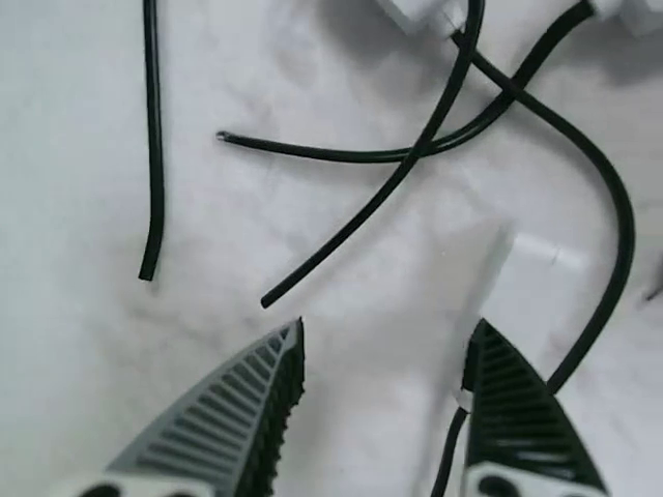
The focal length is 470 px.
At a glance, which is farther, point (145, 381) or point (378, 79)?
point (145, 381)

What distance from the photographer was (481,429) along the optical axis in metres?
0.085

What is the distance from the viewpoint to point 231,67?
0.165 metres

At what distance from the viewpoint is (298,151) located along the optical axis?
0.156 m

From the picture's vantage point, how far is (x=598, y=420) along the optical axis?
5.69 inches

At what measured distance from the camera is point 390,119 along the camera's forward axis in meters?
0.152

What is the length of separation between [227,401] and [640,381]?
0.402ft

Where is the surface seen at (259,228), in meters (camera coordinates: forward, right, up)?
(0.168, -0.026, 0.008)

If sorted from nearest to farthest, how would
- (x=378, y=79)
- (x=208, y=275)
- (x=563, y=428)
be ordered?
(x=563, y=428) < (x=378, y=79) < (x=208, y=275)

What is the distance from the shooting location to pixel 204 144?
6.72 inches

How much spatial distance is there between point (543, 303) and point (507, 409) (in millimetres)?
65

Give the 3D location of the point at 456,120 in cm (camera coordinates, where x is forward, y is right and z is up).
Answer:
(14.7, 3.9, 4.0)

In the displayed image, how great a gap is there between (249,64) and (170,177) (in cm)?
5.1

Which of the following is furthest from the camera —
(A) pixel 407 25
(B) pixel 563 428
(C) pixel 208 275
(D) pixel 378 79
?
(C) pixel 208 275

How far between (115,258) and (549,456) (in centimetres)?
16.6

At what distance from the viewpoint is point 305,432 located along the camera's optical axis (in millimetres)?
171

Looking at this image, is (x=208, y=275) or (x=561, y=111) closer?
(x=561, y=111)

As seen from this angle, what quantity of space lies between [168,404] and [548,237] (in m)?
0.153

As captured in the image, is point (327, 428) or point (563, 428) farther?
point (327, 428)

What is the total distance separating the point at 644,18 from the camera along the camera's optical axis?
0.116m

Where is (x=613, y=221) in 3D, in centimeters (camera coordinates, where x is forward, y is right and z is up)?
(13.8, 8.3, 0.8)

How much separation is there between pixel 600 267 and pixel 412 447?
84mm

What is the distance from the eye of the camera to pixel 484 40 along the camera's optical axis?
0.467 feet
